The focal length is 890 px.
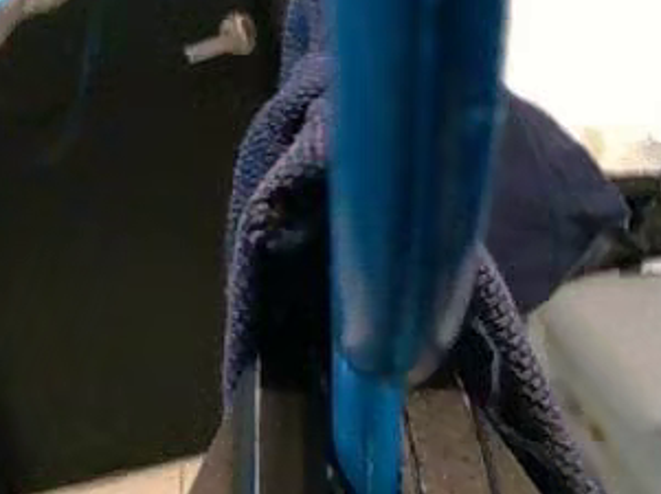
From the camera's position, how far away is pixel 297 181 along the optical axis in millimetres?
84

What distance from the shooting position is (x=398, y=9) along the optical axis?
0.197 feet

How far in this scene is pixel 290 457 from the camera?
7.5 cm

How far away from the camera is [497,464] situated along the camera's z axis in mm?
76

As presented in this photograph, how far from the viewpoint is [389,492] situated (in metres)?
0.07

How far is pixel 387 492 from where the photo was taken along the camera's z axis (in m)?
0.07

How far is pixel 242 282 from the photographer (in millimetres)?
100

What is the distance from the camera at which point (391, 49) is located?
0.198 ft

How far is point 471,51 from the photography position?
0.202 feet
